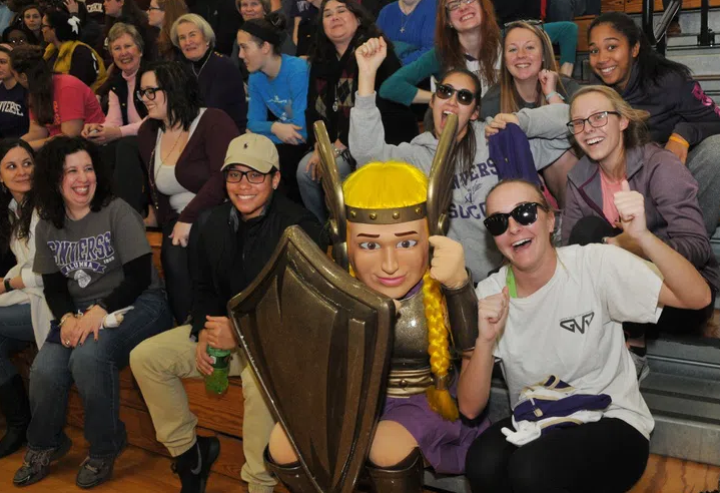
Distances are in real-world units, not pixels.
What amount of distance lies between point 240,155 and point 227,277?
0.45m

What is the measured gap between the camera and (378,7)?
16.1 feet

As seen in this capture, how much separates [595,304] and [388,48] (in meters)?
1.86

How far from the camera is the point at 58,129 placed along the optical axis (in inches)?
196

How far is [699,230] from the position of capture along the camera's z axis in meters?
2.51

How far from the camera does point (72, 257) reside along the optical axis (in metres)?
3.52

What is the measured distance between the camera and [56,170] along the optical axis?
3514 mm

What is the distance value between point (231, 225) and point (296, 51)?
7.32 ft

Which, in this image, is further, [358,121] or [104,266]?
[104,266]

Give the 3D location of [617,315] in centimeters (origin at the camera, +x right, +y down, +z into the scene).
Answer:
(69, 18, 224)

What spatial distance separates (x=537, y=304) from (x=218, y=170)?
186 cm

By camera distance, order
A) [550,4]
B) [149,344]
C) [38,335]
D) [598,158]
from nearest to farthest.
[598,158]
[149,344]
[38,335]
[550,4]

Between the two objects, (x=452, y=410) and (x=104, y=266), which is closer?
(x=452, y=410)

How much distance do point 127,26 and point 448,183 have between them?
3.27 metres

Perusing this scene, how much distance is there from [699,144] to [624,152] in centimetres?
50

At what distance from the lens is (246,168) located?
2943mm

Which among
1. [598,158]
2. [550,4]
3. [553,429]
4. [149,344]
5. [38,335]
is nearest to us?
[553,429]

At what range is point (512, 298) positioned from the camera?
2.32 meters

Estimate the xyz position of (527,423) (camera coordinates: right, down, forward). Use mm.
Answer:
(436, 461, 2184)

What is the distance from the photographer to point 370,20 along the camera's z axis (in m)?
3.69

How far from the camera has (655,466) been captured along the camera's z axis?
246cm

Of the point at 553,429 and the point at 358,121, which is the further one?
the point at 358,121

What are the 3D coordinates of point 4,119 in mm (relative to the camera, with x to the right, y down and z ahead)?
(-2281, -813, 5353)
